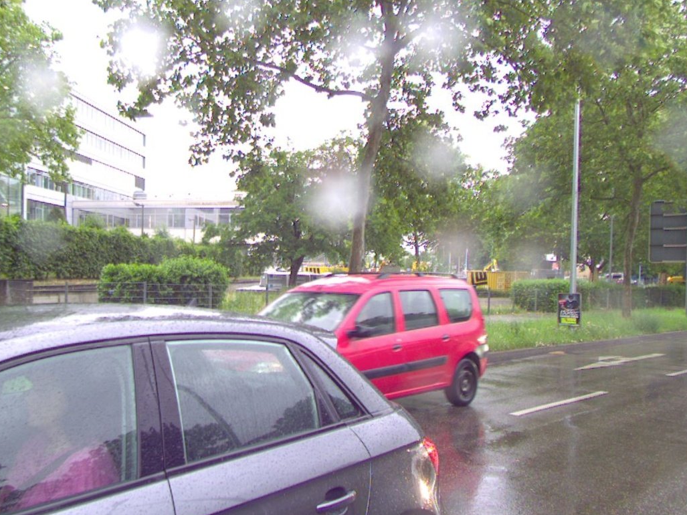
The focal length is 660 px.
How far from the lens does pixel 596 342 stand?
61.0 ft

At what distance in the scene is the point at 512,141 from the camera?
85.9 ft

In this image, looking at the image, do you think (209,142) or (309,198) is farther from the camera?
(309,198)

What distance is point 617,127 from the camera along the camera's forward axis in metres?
25.7

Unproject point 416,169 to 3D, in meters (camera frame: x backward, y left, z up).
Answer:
(-16.19, -1.62, 1.98)

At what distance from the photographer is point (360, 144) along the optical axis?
1727 centimetres

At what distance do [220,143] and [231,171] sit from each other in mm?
2170

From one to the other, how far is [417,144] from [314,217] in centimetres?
1518

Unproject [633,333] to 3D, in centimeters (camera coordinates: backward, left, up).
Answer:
(-2085, -819, -213)

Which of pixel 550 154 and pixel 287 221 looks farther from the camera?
pixel 287 221

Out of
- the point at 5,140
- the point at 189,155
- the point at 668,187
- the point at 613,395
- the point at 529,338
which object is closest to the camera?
the point at 613,395

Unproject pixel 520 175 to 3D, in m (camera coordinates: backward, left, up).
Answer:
(-27.35, -6.62, 3.01)

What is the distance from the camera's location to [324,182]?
122 ft

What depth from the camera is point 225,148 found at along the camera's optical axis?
1463cm

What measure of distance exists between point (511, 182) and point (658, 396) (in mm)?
18267

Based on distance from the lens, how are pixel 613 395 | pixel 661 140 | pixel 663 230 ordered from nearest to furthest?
pixel 613 395 < pixel 661 140 < pixel 663 230

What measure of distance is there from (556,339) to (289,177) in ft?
64.7

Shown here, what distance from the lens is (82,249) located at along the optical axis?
75.8 ft

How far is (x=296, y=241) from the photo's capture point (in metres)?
33.9

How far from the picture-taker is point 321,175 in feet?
113

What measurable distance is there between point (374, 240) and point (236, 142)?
73.9 feet

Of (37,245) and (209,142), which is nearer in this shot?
(209,142)

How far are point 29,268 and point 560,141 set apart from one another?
63.3 ft
